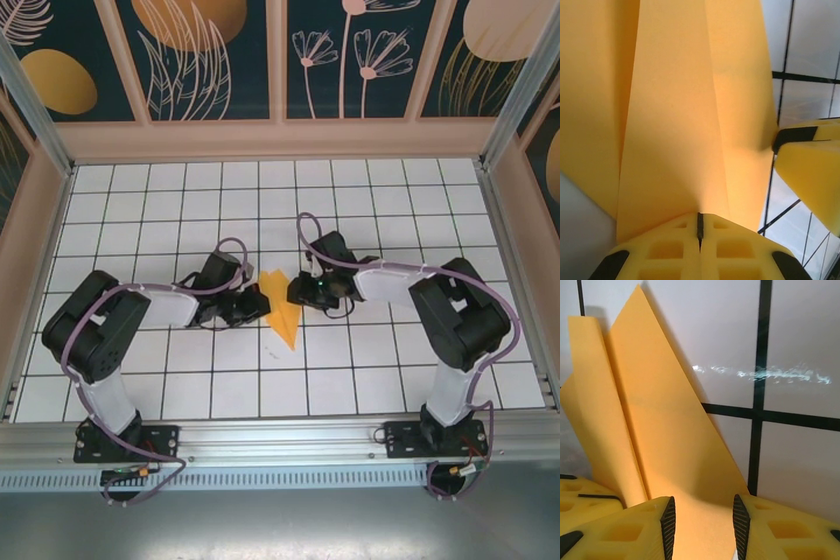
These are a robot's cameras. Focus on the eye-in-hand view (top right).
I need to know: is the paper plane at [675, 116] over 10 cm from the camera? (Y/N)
N
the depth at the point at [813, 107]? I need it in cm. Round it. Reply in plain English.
Relative to the camera, the point at [813, 107] sits at a depth of 18 cm.
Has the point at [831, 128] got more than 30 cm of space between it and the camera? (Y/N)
N
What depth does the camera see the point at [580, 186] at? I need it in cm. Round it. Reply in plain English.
The z-distance from the camera to the point at [580, 186] is 6 cm.
